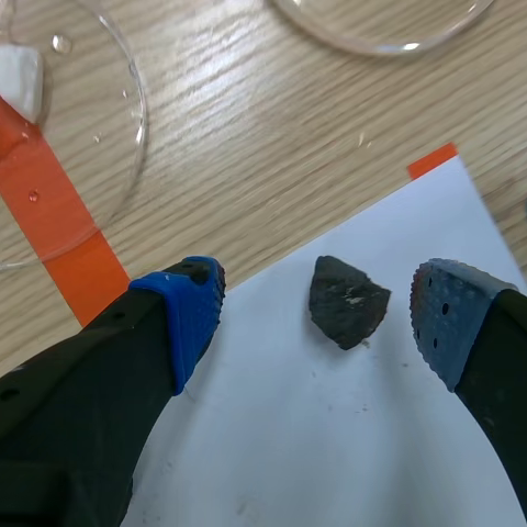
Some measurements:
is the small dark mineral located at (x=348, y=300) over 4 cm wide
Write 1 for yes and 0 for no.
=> 0
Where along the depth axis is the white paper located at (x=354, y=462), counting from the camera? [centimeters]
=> That's 14 cm.
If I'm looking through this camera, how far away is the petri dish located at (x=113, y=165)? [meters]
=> The camera is 0.14 m from the petri dish located at (x=113, y=165).
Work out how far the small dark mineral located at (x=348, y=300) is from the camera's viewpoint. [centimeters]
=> Looks like 13 cm.
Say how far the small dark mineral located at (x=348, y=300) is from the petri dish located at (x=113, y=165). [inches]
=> I get 3 in.
